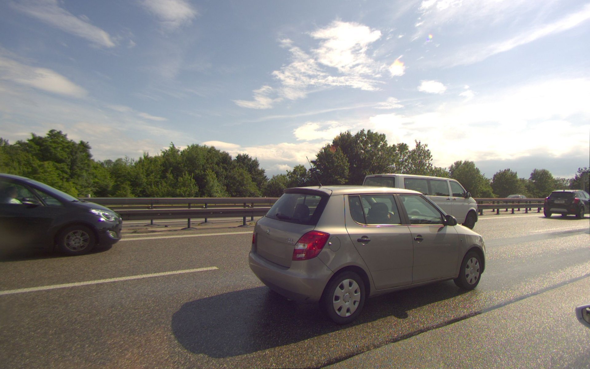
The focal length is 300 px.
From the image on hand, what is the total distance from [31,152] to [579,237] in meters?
59.4

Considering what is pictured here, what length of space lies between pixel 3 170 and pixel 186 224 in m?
40.1

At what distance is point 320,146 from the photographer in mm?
46765

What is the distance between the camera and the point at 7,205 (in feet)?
18.5

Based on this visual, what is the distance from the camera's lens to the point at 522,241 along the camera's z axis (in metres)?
8.54

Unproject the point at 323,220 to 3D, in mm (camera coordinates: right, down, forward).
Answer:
(276, 346, 3241)

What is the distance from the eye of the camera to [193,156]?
5367 cm

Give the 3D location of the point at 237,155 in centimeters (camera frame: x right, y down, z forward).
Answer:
(-1520, -760, 7635)

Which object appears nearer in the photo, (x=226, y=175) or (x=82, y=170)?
(x=82, y=170)

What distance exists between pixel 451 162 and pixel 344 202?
3033 inches

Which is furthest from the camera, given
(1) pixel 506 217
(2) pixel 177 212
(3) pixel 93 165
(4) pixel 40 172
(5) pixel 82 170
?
(3) pixel 93 165

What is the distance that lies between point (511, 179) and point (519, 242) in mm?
74942

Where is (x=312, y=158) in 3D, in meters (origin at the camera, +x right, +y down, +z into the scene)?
(2.30, -4.06, 45.83)

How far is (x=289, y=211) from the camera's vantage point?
3.15 m

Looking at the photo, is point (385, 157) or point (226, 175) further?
point (226, 175)

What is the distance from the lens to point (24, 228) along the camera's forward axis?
5.85m

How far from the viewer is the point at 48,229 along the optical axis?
233 inches

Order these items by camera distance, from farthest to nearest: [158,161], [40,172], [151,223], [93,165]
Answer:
[93,165] → [158,161] → [40,172] → [151,223]

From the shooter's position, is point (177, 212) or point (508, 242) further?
point (177, 212)

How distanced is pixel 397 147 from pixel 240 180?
32.1 metres

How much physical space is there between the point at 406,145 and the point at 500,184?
32631 mm

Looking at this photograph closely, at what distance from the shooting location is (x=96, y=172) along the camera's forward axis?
53550mm

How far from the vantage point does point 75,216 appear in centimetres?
636
